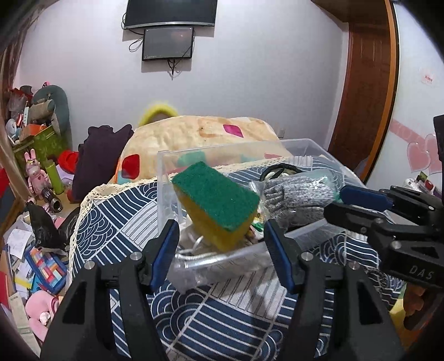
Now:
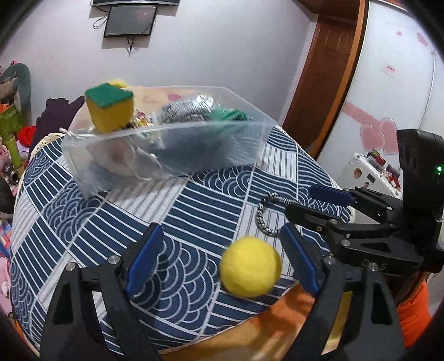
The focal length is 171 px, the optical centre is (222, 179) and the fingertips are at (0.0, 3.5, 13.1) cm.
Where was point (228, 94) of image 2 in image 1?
[313, 146]
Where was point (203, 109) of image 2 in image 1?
[326, 200]
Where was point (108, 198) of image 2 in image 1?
[212, 292]
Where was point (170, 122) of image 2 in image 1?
[284, 211]
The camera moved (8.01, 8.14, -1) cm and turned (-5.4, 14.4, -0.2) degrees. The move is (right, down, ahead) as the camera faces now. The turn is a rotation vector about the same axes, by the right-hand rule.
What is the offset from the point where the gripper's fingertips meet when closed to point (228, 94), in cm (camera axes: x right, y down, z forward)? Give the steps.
Same point in image 1: (313, 146)
Lens distortion: too large to triangulate
Estimated depth: about 29.9 cm
Right of the camera: about 1.1 cm
Down from the camera: about -16.3 cm
Offset = (right, down, depth) - fingertips = (1.1, -16.3, 29.9) - (0.0, 3.5, 13.1) = (1.1, -19.8, 16.8) cm
Between the fingers? no
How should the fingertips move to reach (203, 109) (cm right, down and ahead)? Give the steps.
Same point in image 1: (326, 200)
Lens distortion: too large to triangulate
Estimated depth: about 17.8 cm
Right of the camera: about -2.1 cm
Down from the camera: about -7.8 cm
Offset = (right, down, depth) - fingertips = (-2.1, -7.8, 17.8) - (0.0, 3.5, 13.1) = (-2.1, -11.3, 4.7) cm
Between the fingers? no
